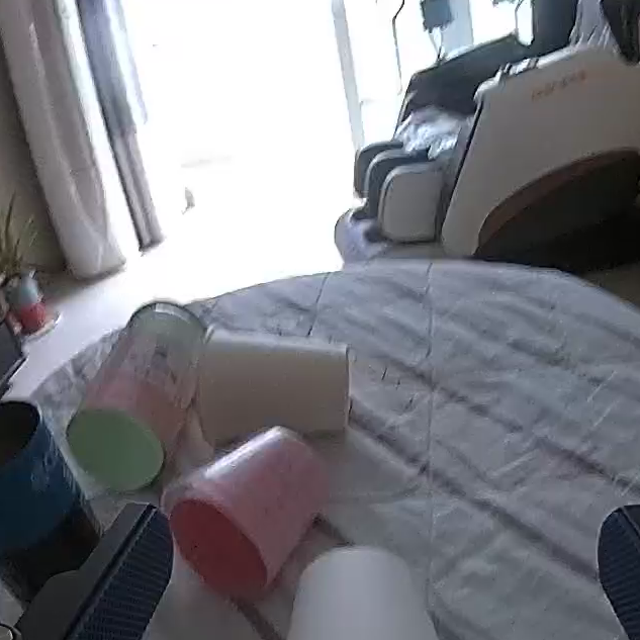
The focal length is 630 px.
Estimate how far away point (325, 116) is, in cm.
293.6
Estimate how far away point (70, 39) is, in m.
2.090
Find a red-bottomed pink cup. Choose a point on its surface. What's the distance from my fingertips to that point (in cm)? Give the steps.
Where the fingertips would meet: at (387, 521), depth ≈ 12.9 cm
Red-bottomed pink cup: at (239, 516), depth ≈ 25.8 cm
Ahead = object depth − fingertip depth = 25.8 − 12.9 = 12.9 cm
Right of the fingertips ≈ -6.3 cm
Down from the fingertips ≈ 3.5 cm
Straight-line distance = √(ahead² + right² + down²) = √(12.9² + (-6.3)² + 3.5²) = 14.8 cm
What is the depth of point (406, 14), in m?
2.476
